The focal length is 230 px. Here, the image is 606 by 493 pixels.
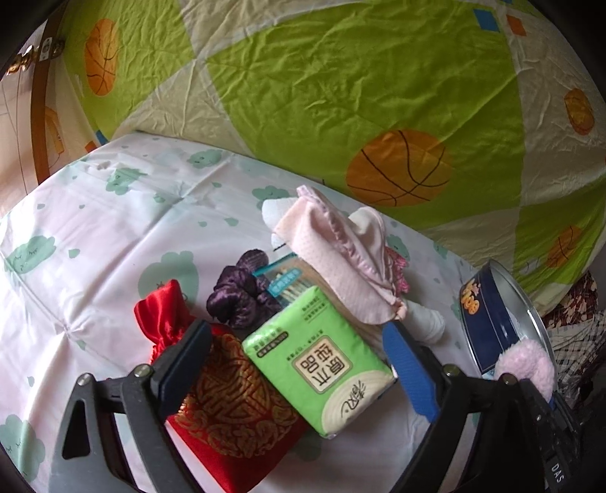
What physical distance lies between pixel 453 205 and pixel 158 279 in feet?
1.345

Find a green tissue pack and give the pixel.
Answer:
(322,360)

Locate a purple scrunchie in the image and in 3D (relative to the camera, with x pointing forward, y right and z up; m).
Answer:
(239,300), at (0.134, -0.034, -0.024)

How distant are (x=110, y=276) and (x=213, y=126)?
0.834ft

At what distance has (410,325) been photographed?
0.172 meters

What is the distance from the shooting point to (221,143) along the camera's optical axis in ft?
1.002

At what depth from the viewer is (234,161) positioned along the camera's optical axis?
0.312 metres

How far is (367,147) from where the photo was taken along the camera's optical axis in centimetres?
26.5

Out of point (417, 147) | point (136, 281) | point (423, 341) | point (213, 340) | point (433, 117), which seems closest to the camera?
point (213, 340)

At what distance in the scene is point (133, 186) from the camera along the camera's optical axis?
0.200 metres

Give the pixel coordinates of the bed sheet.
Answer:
(95, 247)

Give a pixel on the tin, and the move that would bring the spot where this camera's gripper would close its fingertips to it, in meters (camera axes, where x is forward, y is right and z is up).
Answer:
[489,326], offset (0.068, 0.234, -0.047)

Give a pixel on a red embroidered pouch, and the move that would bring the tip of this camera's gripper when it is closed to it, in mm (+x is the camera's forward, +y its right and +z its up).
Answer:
(227,410), offset (-45, -31, -34)

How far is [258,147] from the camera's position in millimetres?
300

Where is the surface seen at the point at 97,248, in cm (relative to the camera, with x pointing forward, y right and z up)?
(13.8, -16.3, 0.8)

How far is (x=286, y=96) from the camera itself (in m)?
0.233

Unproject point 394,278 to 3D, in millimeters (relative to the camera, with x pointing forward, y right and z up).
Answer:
(181, 82, -16)

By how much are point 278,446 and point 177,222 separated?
192 mm

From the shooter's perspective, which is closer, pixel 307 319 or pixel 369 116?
pixel 307 319

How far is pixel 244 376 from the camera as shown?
100mm

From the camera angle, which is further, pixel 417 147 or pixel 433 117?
pixel 417 147

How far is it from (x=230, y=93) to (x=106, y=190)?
0.633ft
